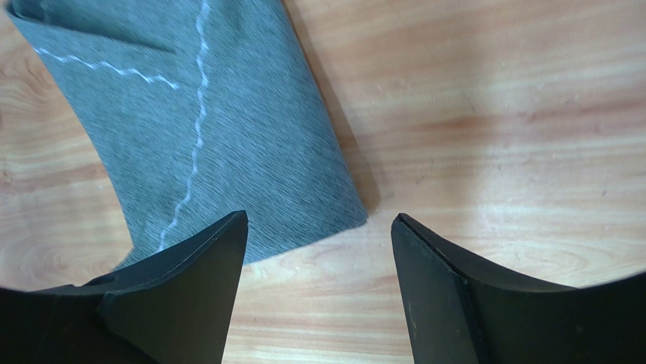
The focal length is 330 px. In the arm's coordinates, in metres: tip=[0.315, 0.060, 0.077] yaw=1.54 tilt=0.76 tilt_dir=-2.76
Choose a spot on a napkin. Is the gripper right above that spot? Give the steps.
Napkin: at (205, 129)
Spot straight below the gripper: (349, 192)
Error right in the image ~ -0.111 m
Error up in the image ~ 0.038 m
Image right, in the arm's axes = (cos(yaw), sin(yaw)) = (cos(1.54), sin(1.54)) = (0.031, 1.000)
Image up, in the arm's axes = (-sin(yaw), cos(yaw)) = (-1.000, 0.031)
Move = error right * image right + error up * image up = -0.111 * (0.031, 1.000) + 0.038 * (-1.000, 0.031) = (-0.041, -0.110) m
Target = tip + move = (0.315, 0.060) + (-0.041, -0.110) = (0.274, -0.050) m
Distance to move = sqrt((-0.041)**2 + (-0.110)**2) = 0.117 m
Lined up (within 0.02 m)? 0.117 >= 0.02, so no
